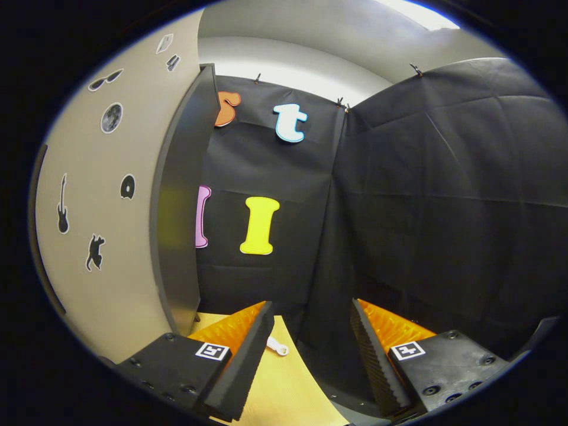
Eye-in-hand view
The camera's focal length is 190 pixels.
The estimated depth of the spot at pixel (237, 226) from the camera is 82.9 centimetres.
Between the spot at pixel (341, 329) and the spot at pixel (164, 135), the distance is 106.9 centimetres.
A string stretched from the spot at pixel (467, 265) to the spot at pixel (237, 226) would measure 85.7 centimetres.
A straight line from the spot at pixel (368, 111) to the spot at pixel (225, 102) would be 70.0 centimetres long.
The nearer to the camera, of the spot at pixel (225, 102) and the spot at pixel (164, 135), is the spot at pixel (164, 135).
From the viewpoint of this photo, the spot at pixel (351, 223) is 77.8 centimetres away.
